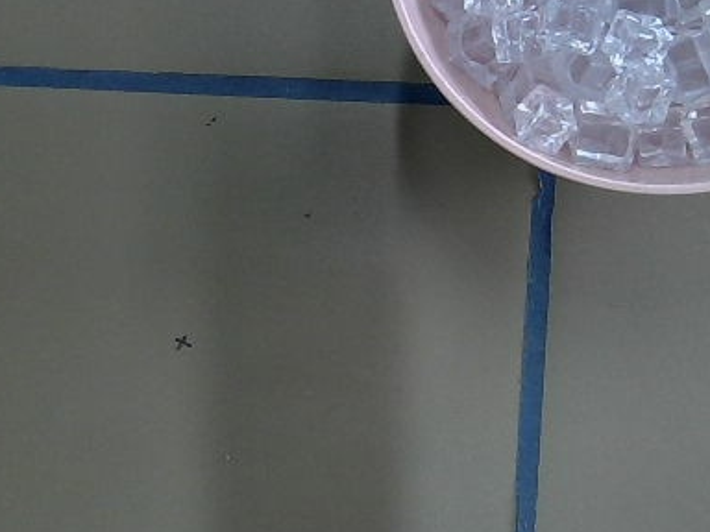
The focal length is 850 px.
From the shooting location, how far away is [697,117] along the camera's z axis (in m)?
0.33

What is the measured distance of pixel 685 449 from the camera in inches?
15.37

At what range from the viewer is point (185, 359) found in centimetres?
42.1

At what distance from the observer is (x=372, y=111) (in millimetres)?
406

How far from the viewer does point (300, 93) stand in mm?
410

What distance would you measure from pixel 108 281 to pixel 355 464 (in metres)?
0.15

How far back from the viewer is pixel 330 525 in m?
0.41

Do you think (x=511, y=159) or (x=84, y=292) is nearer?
(x=511, y=159)

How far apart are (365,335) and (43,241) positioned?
166mm

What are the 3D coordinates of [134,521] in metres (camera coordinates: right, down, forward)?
(-0.107, 0.124, 0.426)

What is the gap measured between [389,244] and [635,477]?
156 millimetres

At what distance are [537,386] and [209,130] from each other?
19.9 cm

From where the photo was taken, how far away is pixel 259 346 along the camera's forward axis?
0.42 m

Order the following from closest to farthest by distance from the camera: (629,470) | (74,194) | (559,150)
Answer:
(559,150) < (629,470) < (74,194)

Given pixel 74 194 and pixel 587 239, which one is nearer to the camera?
pixel 587 239

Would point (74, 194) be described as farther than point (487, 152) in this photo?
Yes

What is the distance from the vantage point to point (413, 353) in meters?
0.41

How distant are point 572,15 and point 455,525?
0.24m

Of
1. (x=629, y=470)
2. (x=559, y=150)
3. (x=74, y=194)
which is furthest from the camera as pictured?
(x=74, y=194)

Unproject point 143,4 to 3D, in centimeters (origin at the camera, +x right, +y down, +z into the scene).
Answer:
(-10.4, -12.9, 42.0)

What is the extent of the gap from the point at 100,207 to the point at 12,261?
5.2 cm

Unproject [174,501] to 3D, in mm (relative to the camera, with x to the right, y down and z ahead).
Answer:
(-87, 114, 423)

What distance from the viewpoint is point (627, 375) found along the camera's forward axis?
393 millimetres
